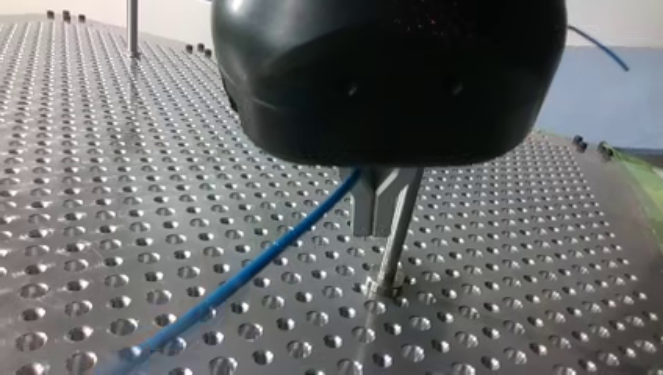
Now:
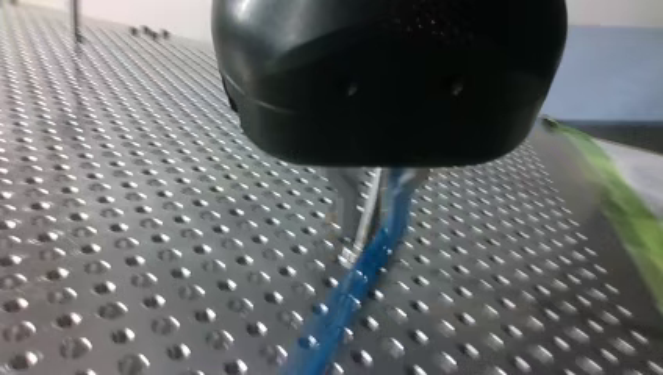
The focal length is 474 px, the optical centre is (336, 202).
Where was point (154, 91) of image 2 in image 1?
[198, 107]
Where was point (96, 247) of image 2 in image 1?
[120, 262]
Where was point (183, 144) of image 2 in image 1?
[220, 161]
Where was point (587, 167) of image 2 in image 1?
[645, 200]
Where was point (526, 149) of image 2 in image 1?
[578, 177]
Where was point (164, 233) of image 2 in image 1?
[188, 251]
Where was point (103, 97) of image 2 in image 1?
[151, 112]
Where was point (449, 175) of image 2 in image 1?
[490, 203]
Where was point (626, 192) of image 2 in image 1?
out of view
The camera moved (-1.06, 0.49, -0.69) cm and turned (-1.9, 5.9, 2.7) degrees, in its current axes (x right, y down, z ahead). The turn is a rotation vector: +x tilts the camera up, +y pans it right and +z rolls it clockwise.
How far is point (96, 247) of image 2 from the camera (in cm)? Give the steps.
Match in image 1: (120, 262)
Lens distortion: small
Corrected for the turn = (120, 262) rotated by (1.9, -5.9, -2.7) degrees = (62, 261)
Parallax in x = 62 - 96 = -34 px
Pixels from centre = 62 - 336 = -274 px
Depth = (focal length · move right - pixels from centre · move ahead) / parallax = (474 · (-1.06) - (-274) · (-0.69)) / (-34) = (-502.44 - 189.06) / (-34) = -691.5 / (-34) = 20.3 cm
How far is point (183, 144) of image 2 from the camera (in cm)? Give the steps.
Match in image 1: (220, 161)
Lens distortion: small
Corrected for the turn = (220, 161) rotated by (1.9, -5.9, -2.7) degrees = (164, 150)
Parallax in x = 164 - 183 = -19 px
Pixels from centre = 164 - 336 = -172 px
Depth = (focal length · move right - pixels from centre · move ahead) / parallax = (474 · (-1.06) - (-172) · (-0.69)) / (-19) = (-502.44 - 118.68) / (-19) = -621.12 / (-19) = 32.7 cm
